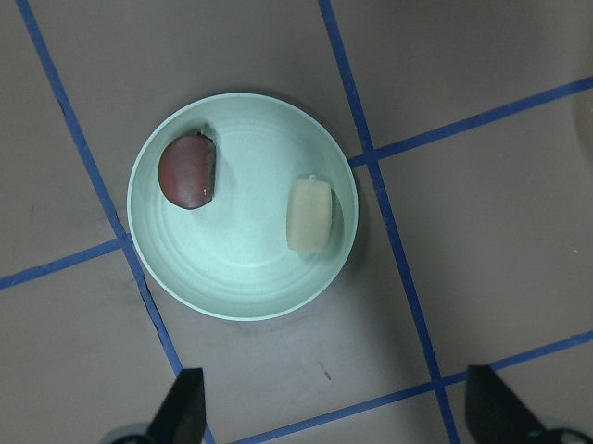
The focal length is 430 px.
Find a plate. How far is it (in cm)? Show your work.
Pixel: (219, 256)
Endpoints: (127, 206), (357, 206)
Apparent span = 357 - 127 = 230 px
Actual span: about 19.9 cm
Distance = focal length * actual span / apparent span = 430 * 19.9 / 230 = 37.2 cm
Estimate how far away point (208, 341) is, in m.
0.422
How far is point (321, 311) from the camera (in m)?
0.417
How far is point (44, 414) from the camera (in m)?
0.437
